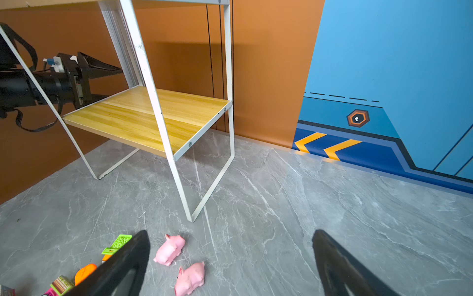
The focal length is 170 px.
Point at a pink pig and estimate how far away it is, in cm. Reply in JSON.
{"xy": [168, 252], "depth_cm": 26.5}
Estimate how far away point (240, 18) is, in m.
0.410
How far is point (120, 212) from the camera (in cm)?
35.0
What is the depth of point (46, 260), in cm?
28.4
